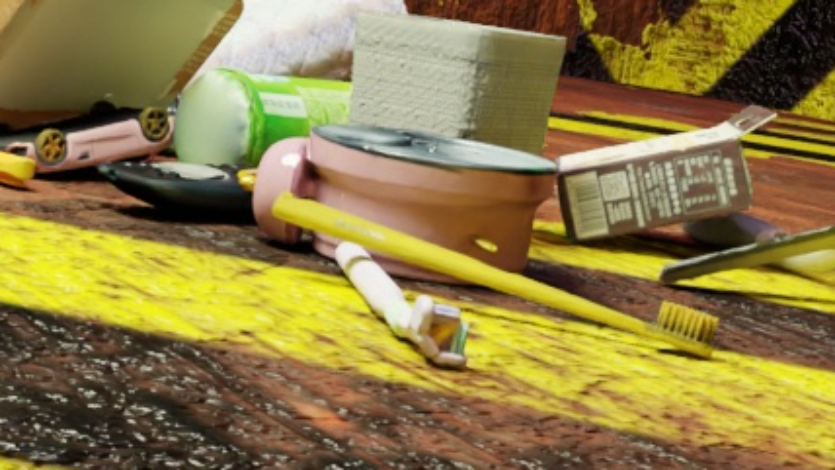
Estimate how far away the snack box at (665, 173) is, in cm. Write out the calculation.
Endpoints: (557, 173), (774, 116)
Physical span ~ 13.1 cm
Span in pixels = sqrt((774 - 557)**2 + (173 - 116)**2) = 224 px
Focal length ~ 1790 px
Depth = focal length * physical span / span in pixels = 1790 * 13.1 / 224 = 104.7 cm
